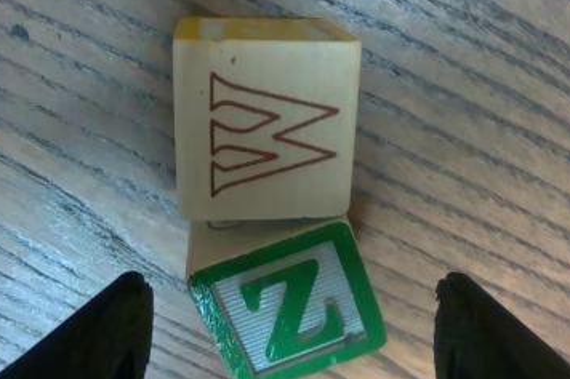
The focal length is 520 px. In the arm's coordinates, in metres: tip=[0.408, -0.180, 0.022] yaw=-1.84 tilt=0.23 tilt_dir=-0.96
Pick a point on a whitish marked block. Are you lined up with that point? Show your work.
Whitish marked block: at (279, 283)
Going straight down, the gripper lands at: (281, 303)
Offset right in the picture ≈ -0.002 m
Offset up in the picture ≈ 0.006 m
Picture right, in the arm's axes = (cos(yaw), sin(yaw)) = (cos(-1.84), sin(-1.84)) = (-0.266, -0.964)
Picture up, in the arm's axes = (-sin(yaw), cos(yaw)) = (0.964, -0.266)
Move = offset right * picture right + offset up * picture up = -0.002 * (-0.266, -0.964) + 0.006 * (0.964, -0.266) = (0.006, 0.000) m
Goal = tip + move = (0.408, -0.180) + (0.006, 0.000) = (0.414, -0.180) m
Length of the move = sqrt(0.006^2 + 0.000^2) = 0.006 m
Lined up (within 0.02 m)? 0.006 < 0.02, so yes
